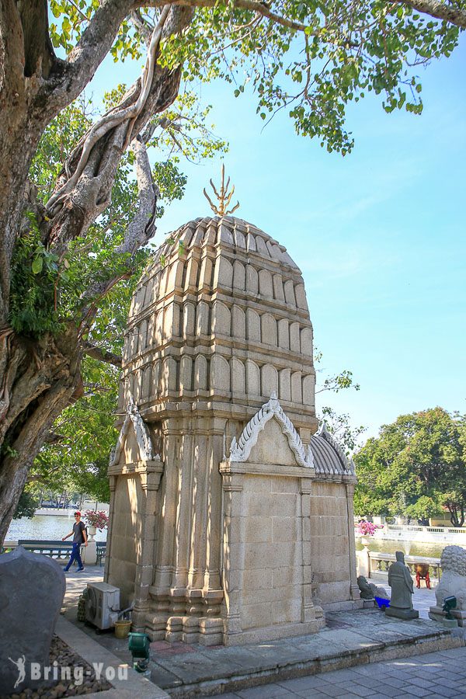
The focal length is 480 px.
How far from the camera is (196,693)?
19.5 feet

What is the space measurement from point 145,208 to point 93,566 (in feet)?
44.4

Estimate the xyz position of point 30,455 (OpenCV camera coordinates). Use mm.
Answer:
(-3137, 1644, 7438)

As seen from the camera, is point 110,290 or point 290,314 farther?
point 290,314

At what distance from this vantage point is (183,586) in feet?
26.5

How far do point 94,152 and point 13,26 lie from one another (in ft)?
12.3

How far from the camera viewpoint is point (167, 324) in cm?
966

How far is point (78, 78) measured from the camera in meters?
6.38

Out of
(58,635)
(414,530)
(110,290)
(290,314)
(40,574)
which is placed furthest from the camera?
(414,530)

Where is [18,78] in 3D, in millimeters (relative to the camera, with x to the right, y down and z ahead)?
(-2478, -3132, 5535)

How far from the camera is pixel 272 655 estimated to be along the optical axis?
7152mm

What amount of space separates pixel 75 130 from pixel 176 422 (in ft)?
36.2

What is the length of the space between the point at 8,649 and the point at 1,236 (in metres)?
4.84

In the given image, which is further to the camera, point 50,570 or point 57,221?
point 57,221

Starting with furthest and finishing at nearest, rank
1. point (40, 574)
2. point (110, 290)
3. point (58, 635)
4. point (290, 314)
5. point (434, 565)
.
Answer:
point (434, 565) > point (290, 314) > point (110, 290) > point (58, 635) > point (40, 574)

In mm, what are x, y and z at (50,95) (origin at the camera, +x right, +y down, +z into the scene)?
(-2281, -3176, 6008)

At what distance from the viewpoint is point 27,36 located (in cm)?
592

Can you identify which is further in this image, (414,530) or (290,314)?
(414,530)

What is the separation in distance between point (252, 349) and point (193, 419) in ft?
6.17

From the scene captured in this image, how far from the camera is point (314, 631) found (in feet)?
28.0

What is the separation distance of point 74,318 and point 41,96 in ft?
10.6

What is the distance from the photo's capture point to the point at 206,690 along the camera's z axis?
19.7ft

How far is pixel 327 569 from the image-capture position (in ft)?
35.1
